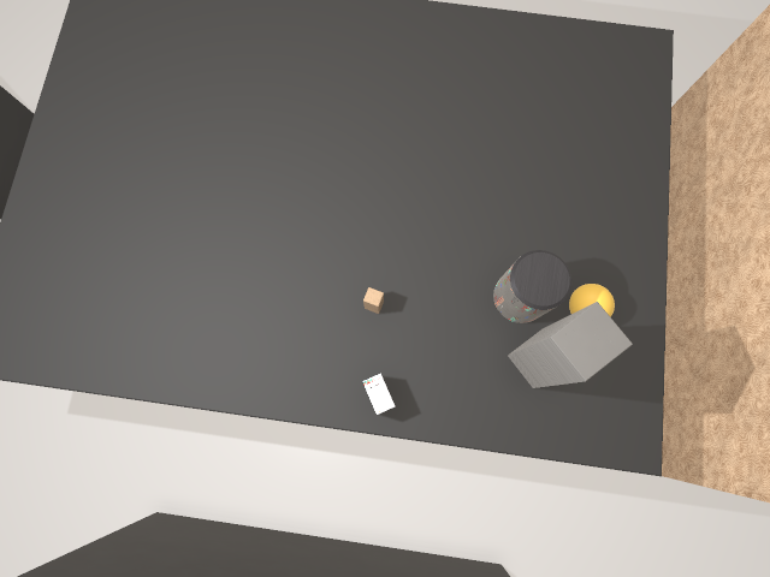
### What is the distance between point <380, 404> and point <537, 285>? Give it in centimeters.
23.8 cm

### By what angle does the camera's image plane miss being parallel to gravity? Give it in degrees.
77°

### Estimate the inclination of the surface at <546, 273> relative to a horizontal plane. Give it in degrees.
0°

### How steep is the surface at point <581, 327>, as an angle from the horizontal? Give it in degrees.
0°

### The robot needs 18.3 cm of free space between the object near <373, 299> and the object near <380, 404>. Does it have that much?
no

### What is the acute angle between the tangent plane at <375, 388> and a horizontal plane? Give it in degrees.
0°

